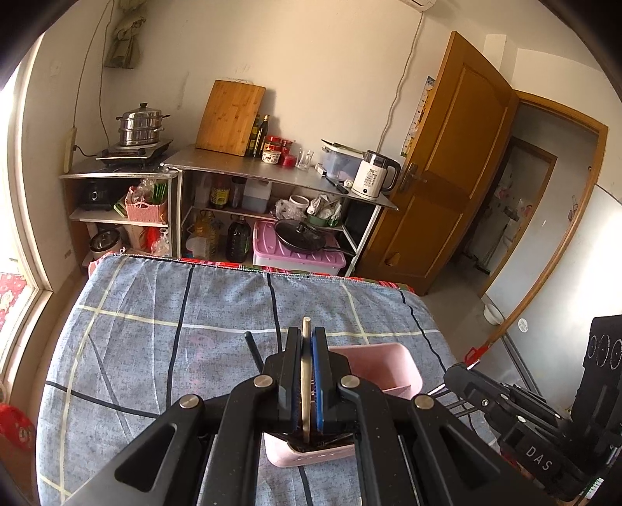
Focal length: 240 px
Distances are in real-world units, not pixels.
Can you estimate how far the spot at (234, 206) is from the spot at (481, 201)? Roughly is fine.
Answer:
Roughly 179 centimetres.
How much distance separates the camera from the spot at (425, 132)? Roughly is fine.
Answer:
The spot at (425, 132) sits about 105 centimetres away.
Length of the straight line joining the spot at (197, 240) and the spot at (166, 245)? Roughly is fine.
Answer:
It's about 20 centimetres.
I'd like the distance from the camera to the spot at (166, 245). Roughly is fine.
Answer:
Depth: 119 centimetres.
Which is closest to the camera between the spot at (230, 166) and the spot at (234, 206)?
Answer:
The nearer one is the spot at (230, 166).
Is the spot at (310, 241) more distant from the camera than 91 centimetres? (yes/no)
Answer:
Yes
